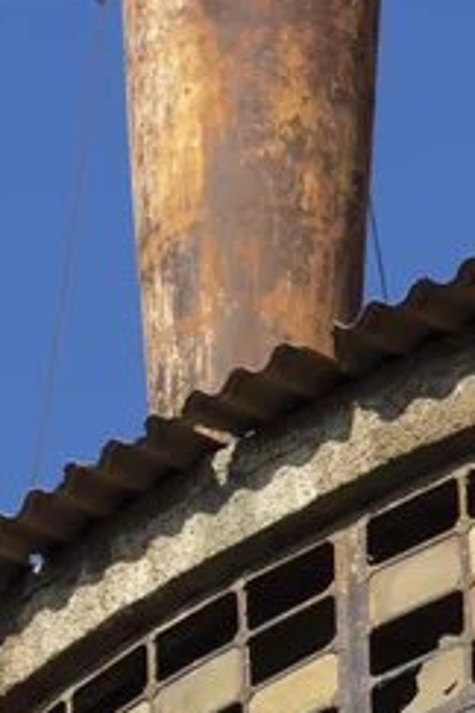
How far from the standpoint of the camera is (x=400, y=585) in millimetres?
13079

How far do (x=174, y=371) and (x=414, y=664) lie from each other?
3.29 metres

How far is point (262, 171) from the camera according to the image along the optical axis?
1653 cm

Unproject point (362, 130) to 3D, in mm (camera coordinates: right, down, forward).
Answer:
(473, -856, 16949)

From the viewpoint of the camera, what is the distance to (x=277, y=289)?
16185 millimetres

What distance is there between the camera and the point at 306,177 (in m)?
16.5

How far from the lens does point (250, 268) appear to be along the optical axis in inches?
640

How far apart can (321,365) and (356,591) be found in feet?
2.24

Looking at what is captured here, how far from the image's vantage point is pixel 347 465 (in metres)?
13.2

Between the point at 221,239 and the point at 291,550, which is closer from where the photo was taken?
the point at 291,550

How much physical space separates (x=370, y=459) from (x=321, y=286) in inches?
126

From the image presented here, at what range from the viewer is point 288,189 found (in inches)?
649

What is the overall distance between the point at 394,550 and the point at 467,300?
0.80 meters

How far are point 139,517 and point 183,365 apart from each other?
242 centimetres

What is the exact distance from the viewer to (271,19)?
1695 cm

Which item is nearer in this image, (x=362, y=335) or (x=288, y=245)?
(x=362, y=335)

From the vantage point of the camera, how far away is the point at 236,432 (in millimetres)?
13496

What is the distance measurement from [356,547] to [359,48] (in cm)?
428

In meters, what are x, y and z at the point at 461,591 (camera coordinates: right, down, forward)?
(0.65, 0.68, 12.92)

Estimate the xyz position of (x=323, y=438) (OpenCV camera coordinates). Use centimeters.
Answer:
(26, 25, 1331)

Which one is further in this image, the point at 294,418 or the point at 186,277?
the point at 186,277
